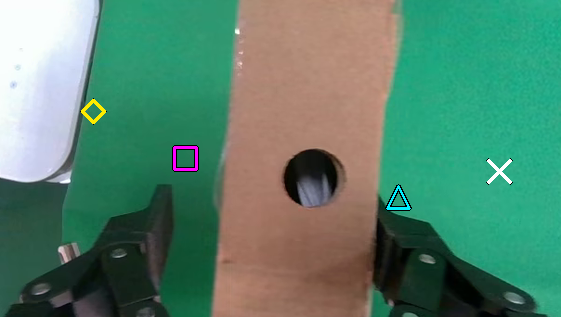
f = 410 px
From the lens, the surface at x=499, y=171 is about 14 in away.
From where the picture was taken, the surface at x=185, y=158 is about 14 in away.
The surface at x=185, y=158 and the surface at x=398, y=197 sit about 8 in from each other.
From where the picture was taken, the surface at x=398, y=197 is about 14 in away.
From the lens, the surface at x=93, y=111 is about 15 in away.
